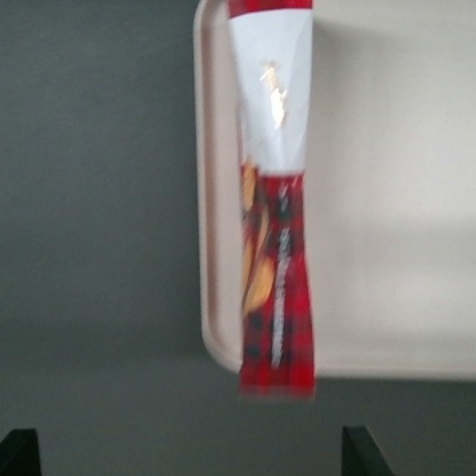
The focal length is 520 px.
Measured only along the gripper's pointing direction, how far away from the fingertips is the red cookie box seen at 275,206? 9.8 centimeters
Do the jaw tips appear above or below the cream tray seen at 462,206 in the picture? Below
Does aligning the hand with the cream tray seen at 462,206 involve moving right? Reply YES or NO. YES
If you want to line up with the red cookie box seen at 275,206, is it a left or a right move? Right
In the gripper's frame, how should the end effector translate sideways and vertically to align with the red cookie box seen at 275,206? Right by 3.7 centimeters, up by 6.6 centimeters
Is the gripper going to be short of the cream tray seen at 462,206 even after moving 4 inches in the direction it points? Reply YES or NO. YES
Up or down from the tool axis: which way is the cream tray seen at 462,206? Up
